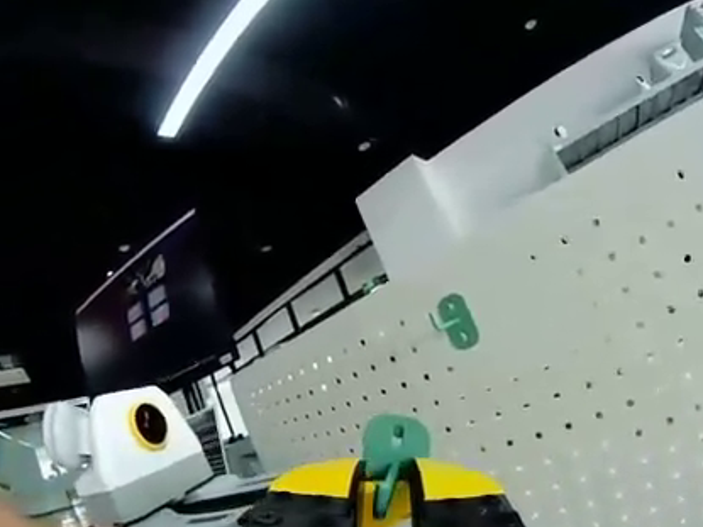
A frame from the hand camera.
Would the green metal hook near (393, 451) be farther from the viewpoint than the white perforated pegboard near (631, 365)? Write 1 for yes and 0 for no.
0
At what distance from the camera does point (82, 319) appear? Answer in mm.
Approx. 852 mm.
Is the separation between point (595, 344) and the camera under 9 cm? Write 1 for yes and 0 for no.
0
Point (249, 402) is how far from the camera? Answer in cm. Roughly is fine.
Approx. 48 cm.
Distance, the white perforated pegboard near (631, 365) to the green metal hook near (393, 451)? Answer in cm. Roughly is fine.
Approx. 19 cm.
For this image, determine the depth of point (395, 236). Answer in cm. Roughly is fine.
Approx. 305 cm.
